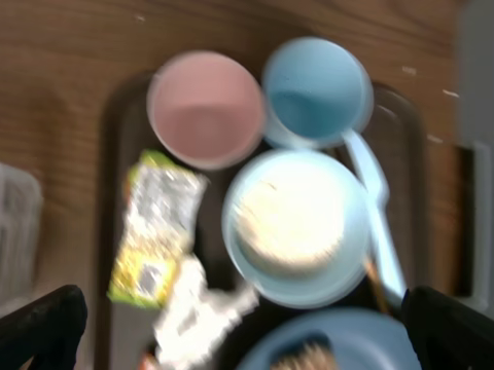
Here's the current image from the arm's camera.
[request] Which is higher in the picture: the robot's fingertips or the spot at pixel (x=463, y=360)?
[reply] The robot's fingertips.
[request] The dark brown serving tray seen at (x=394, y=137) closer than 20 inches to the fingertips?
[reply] Yes.
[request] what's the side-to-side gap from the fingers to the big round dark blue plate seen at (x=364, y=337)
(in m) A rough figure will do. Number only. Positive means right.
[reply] 0.10
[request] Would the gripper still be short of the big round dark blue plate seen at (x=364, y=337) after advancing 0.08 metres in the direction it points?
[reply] Yes.
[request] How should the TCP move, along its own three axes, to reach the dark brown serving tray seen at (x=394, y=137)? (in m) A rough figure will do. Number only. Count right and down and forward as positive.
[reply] 0.15, 0.03, 0.25
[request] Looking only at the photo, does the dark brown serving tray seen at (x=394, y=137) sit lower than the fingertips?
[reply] No.
